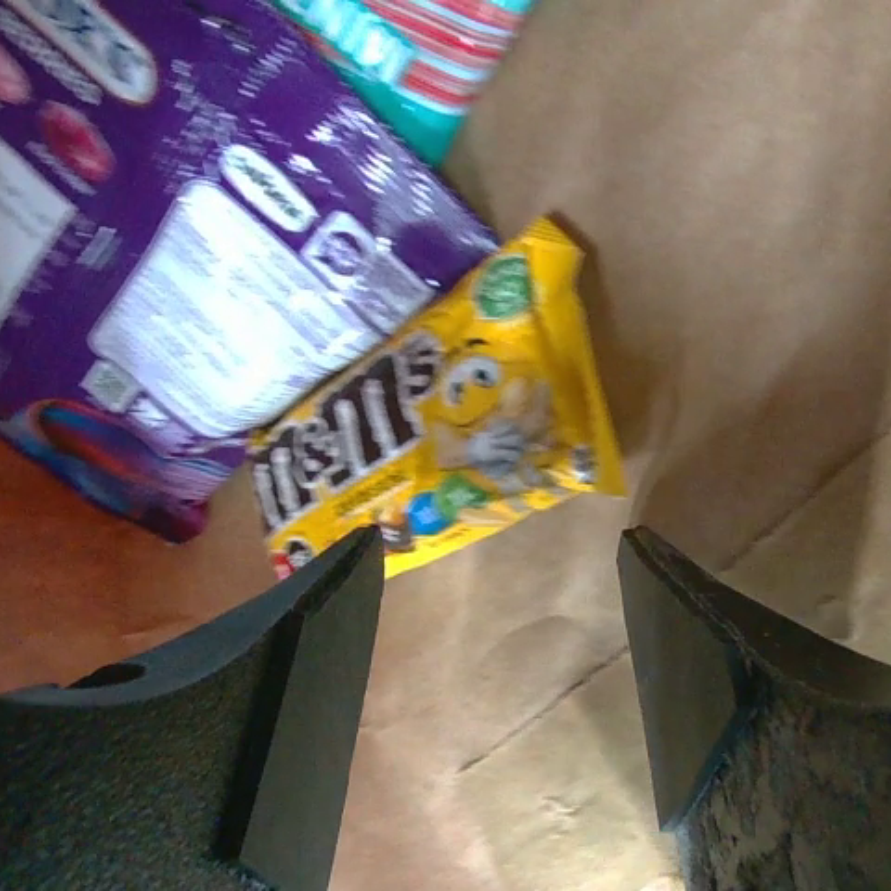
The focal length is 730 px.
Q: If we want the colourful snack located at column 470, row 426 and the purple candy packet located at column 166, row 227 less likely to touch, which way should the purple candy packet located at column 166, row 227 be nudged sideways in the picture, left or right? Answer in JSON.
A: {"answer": "left"}
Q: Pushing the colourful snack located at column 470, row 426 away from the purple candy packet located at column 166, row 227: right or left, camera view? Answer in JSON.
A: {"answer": "right"}
